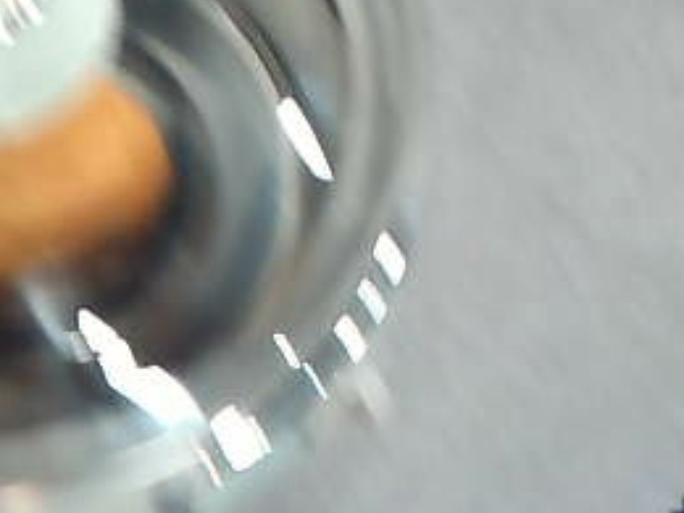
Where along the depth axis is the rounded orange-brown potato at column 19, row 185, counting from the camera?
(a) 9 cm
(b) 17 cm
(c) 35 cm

c

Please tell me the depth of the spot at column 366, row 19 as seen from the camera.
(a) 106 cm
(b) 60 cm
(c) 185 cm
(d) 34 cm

d

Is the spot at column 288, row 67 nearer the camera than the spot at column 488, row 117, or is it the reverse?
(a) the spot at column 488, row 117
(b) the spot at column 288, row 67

b

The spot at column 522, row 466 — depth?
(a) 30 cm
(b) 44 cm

b

